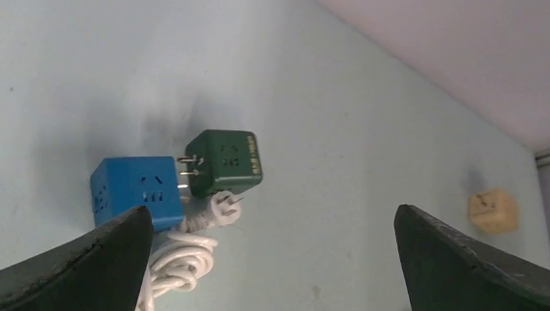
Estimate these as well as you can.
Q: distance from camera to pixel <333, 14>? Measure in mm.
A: It's about 672 millimetres away.
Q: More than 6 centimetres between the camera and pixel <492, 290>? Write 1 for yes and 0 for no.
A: 1
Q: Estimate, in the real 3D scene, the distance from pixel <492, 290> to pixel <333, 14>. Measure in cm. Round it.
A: I get 65 centimetres.
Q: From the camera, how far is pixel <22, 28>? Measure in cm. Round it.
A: The camera is 38 centimetres from pixel <22, 28>.
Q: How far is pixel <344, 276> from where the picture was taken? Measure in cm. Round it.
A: Around 50 centimetres.
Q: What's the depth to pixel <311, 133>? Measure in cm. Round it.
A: The depth is 55 centimetres.
